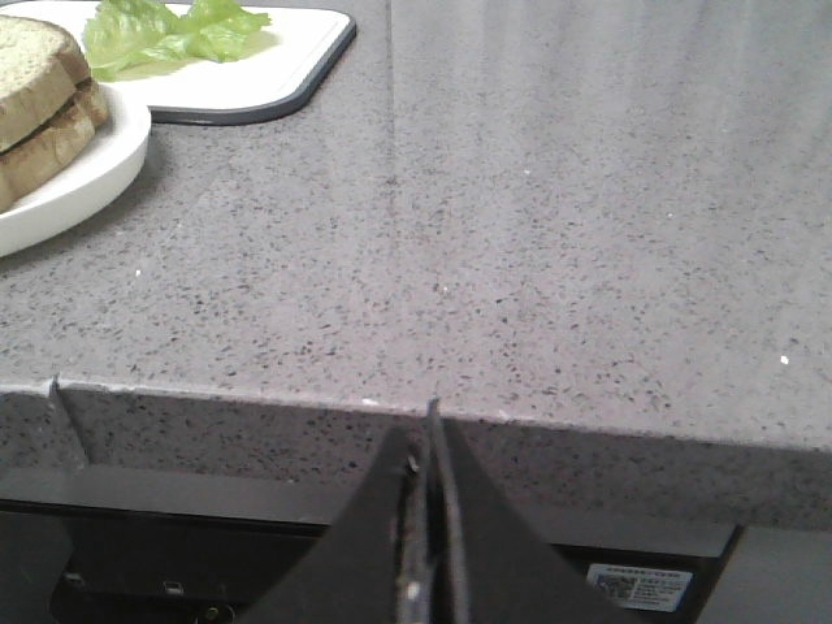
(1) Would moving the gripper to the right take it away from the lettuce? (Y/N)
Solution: Y.
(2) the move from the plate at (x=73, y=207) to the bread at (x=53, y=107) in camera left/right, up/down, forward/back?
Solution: Left 2.8 cm / up 5.0 cm / forward 3.7 cm.
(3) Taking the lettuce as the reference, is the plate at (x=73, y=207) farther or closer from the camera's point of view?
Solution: Closer.
